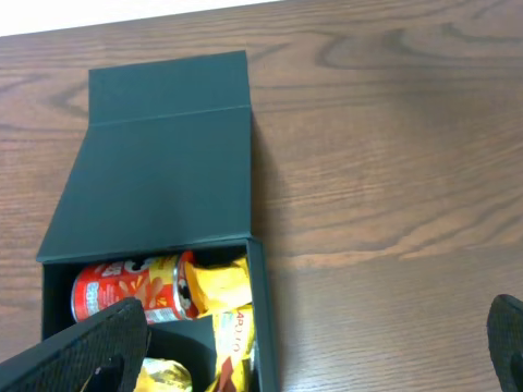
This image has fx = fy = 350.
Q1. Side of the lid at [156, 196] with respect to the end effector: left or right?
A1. Left, judging by the image.

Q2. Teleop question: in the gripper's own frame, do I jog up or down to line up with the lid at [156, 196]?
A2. In the gripper's own frame, pointing straight at the lid at [156, 196] requires the gripper to move down.

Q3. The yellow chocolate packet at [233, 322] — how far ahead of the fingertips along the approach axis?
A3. Close to 20.5 centimeters.

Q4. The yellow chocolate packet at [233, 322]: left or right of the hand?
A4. For the yellow chocolate packet at [233, 322], it's left.

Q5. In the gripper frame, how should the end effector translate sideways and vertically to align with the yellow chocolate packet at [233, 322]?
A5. Shift 8.2 centimeters to the left and 20.3 centimeters down.

